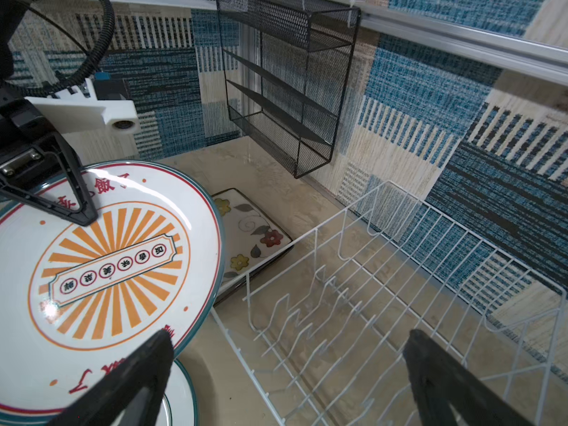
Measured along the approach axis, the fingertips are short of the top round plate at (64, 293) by 84 mm.
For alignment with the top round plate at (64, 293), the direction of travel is left.
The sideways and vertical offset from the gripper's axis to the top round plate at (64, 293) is 186 mm to the left and 57 mm down.
